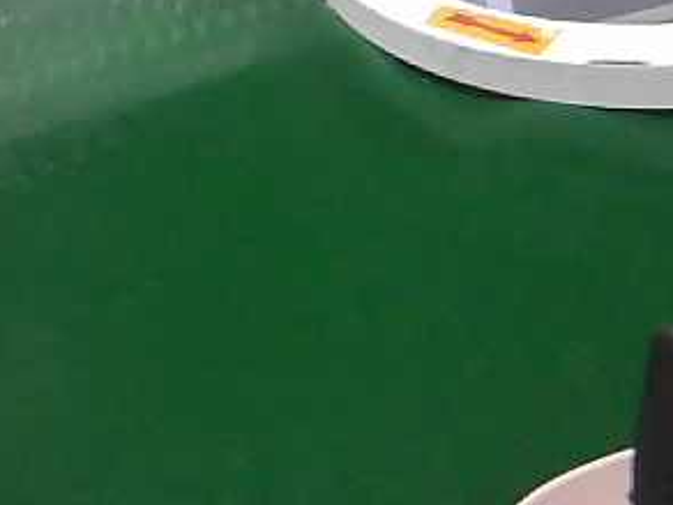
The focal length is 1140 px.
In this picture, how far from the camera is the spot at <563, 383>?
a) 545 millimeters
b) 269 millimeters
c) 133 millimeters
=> a) 545 millimeters
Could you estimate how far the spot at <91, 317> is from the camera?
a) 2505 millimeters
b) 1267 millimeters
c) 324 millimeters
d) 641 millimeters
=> d) 641 millimeters
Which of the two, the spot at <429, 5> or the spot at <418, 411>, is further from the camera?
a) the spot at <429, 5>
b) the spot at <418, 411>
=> a) the spot at <429, 5>
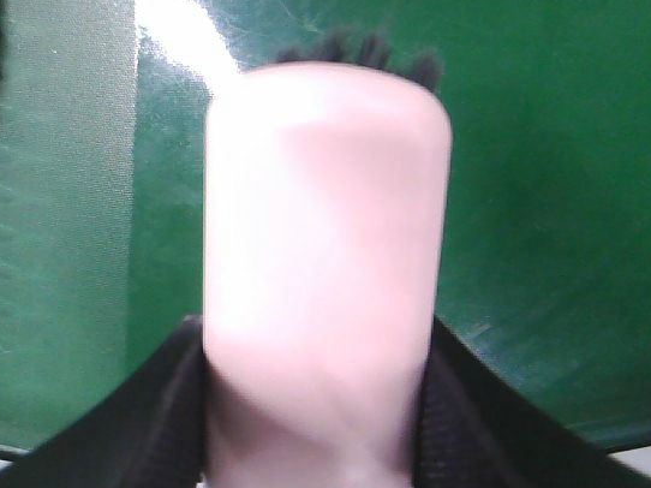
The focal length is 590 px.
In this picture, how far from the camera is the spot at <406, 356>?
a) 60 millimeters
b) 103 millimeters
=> b) 103 millimeters
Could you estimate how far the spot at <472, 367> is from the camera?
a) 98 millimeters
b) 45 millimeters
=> a) 98 millimeters
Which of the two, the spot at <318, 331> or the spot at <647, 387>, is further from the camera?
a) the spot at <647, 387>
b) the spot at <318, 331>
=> a) the spot at <647, 387>
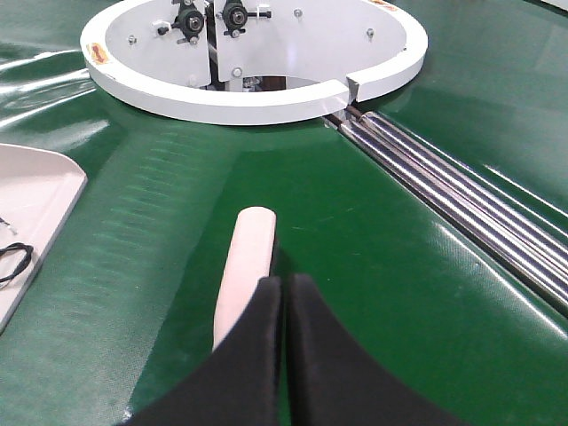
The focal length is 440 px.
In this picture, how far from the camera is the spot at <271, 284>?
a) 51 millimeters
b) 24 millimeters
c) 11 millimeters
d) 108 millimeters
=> d) 108 millimeters
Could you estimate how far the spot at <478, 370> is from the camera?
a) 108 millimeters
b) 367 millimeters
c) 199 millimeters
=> b) 367 millimeters
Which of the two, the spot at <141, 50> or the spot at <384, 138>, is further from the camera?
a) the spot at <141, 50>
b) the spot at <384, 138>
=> a) the spot at <141, 50>
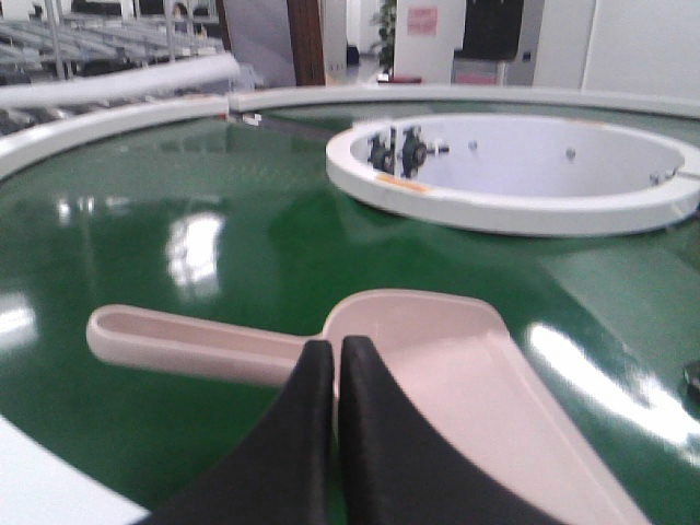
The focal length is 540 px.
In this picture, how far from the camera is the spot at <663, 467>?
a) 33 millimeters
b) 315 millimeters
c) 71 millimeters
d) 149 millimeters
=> b) 315 millimeters
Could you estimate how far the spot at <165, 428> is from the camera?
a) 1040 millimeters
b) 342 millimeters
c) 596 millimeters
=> b) 342 millimeters
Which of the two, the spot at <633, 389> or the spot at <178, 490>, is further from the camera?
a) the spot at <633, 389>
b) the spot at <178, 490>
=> a) the spot at <633, 389>
